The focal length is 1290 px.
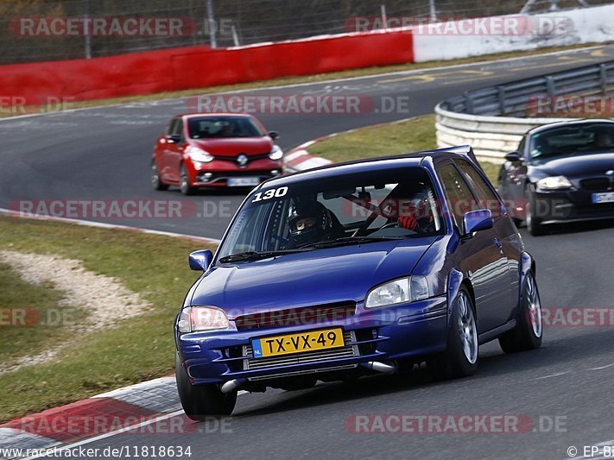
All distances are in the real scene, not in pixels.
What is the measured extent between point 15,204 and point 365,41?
18135 mm

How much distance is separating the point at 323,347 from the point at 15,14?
31.6m

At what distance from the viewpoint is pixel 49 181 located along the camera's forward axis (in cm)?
2419

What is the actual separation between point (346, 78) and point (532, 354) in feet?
91.9

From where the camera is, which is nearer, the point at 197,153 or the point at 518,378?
the point at 518,378

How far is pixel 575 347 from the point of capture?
357 inches

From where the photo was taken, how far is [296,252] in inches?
326

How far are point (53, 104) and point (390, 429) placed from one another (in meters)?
30.0

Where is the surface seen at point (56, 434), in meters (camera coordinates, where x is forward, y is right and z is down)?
(8.03, -1.56, 1.27)

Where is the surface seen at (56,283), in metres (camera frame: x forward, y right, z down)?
(14.95, -2.90, 0.62)

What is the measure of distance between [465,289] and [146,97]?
2862 centimetres

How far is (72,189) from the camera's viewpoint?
23.1m

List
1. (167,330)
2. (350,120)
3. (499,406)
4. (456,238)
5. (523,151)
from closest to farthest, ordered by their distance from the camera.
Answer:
1. (499,406)
2. (456,238)
3. (167,330)
4. (523,151)
5. (350,120)

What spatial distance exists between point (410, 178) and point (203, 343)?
6.41 ft

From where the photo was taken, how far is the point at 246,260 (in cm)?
842

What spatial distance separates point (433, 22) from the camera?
3831 centimetres

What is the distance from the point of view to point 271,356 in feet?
24.6

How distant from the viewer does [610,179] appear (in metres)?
15.7

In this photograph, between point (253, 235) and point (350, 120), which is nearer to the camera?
point (253, 235)

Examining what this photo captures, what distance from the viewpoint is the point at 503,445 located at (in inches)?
234

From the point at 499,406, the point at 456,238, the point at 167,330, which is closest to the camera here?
the point at 499,406

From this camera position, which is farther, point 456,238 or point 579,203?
point 579,203

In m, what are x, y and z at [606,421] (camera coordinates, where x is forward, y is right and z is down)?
(6.20, 1.43, 0.92)
